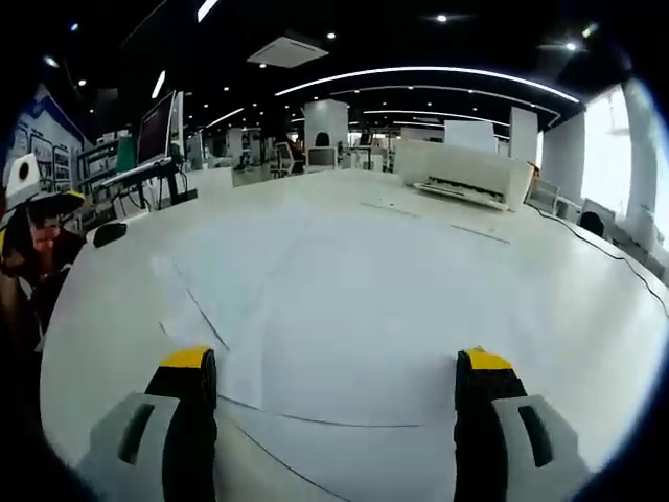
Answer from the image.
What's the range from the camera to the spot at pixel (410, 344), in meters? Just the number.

0.126

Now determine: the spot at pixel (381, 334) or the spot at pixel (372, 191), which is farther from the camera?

spot at pixel (372, 191)

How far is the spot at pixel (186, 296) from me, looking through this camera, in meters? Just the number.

0.163

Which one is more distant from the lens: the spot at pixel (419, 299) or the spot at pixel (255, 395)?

spot at pixel (419, 299)

